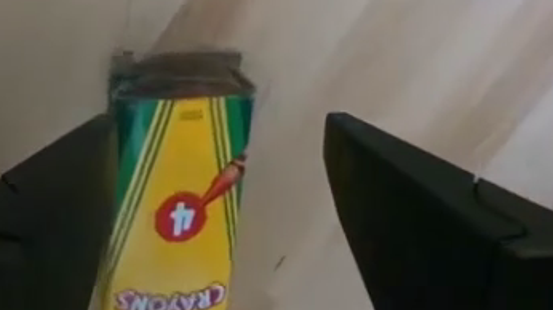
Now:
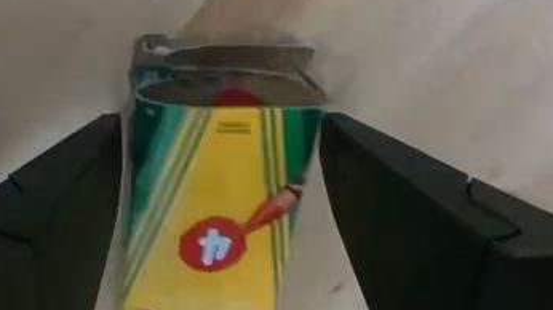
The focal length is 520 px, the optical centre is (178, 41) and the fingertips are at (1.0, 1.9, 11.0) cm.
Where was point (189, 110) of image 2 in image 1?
[158, 102]
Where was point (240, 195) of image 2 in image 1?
[198, 172]
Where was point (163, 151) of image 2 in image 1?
[139, 139]
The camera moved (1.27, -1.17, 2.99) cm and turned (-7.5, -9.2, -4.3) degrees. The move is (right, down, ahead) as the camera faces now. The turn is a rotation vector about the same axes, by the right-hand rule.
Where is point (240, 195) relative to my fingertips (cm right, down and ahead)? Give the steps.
Match in image 1: (198, 172)
Lens distortion: small
Corrected for the turn = (198, 172) rotated by (7.5, 9.2, 4.3) degrees = (274, 107)
Parallax in y = 107 - 195 = -88 px
Pixels from centre = 107 - 41 = 66 px
Depth = (focal length · move down - pixels from centre · move ahead) / parallax = (520 · (-1.17) - 66 · 2.99) / (-88) = (-608.4 - 197.34) / (-88) = -805.74 / (-88) = 9.2 cm
Right of the camera = (x - centre x) · depth / focal length = (240 - 178) · 9.2 / 520 = 1.1 cm
Down from the camera = (y - centre y) · depth / focal length = (195 - 41) · 9.2 / 520 = 2.7 cm
Offset = (right, down, depth) - fingertips = (1.1, 2.7, 9.2) - (1.0, 1.9, 11.0) = (0.1, 0.8, -1.8) cm
Between the fingers? yes
